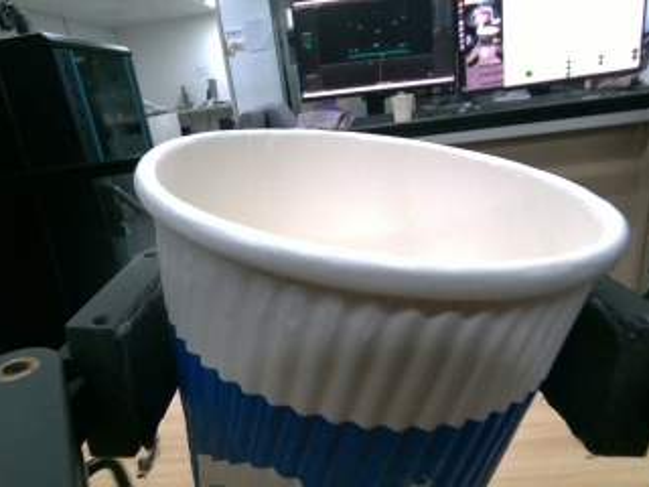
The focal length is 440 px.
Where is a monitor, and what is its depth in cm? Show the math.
Pixel: (376, 45)
Endpoints: (297, 49), (453, 49)
Apparent size = 453 - 297 = 156 px
Actual size ≈ 59.2 cm
Distance from the camera = focal length · actual size / apparent size = 440 · 59.2 / 156 = 167.0 cm
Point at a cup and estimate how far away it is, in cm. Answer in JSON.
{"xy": [398, 268], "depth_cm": 4.6}
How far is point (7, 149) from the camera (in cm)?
115.7
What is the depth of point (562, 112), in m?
1.030
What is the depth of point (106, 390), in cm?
6.7
